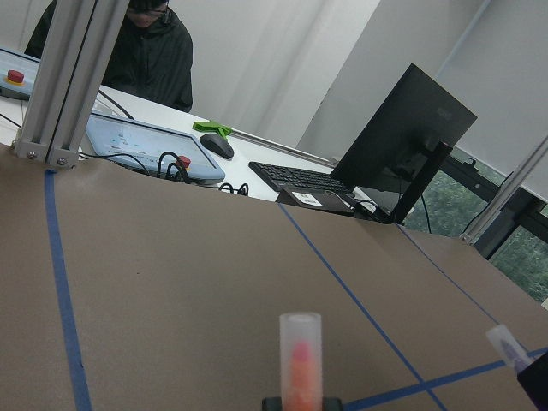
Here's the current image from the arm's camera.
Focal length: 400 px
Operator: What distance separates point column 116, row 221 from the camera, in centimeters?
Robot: Roughly 46.7 centimeters.
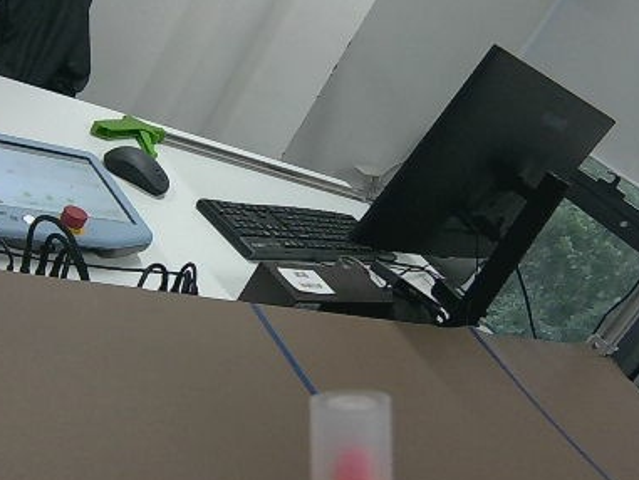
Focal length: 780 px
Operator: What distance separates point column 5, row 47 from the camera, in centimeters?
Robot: Roughly 141.6 centimeters.
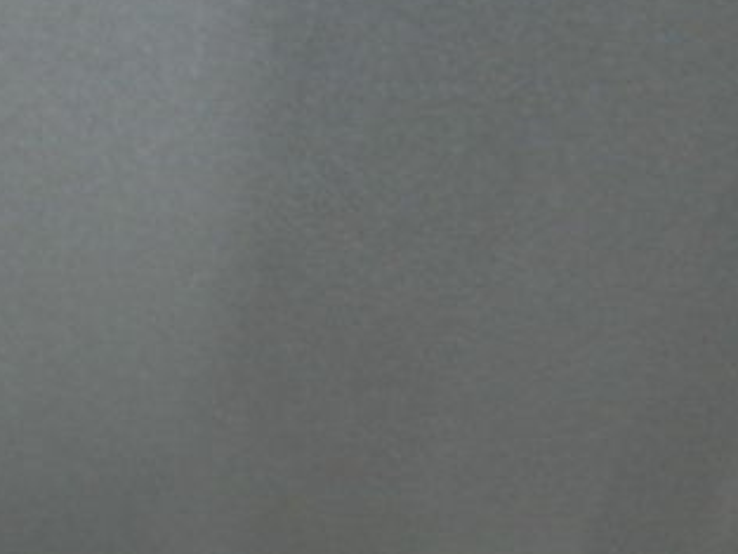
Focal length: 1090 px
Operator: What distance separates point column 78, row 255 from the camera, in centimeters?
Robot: Roughly 13.7 centimeters.
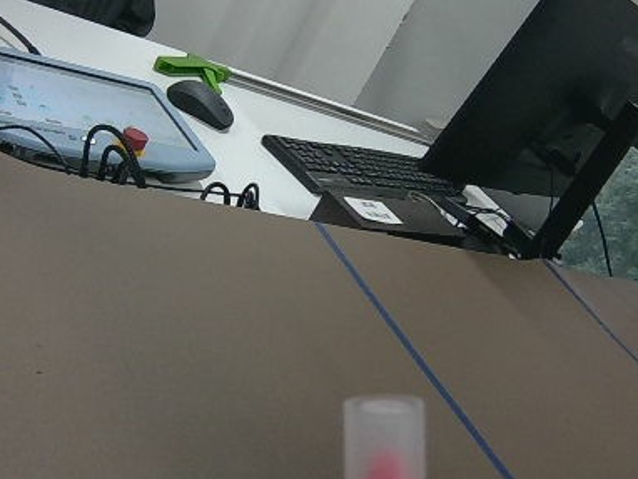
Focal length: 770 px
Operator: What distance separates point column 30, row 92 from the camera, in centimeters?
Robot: Roughly 87.2 centimeters.
